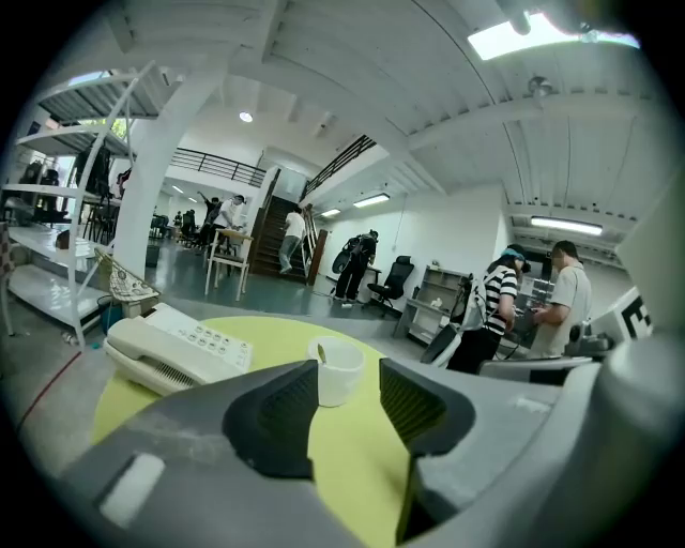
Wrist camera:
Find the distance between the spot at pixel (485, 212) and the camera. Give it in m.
roughly 1.81 m
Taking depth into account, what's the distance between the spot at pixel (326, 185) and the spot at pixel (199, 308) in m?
roughly 3.61 m
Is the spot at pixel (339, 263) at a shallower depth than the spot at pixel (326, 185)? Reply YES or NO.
YES
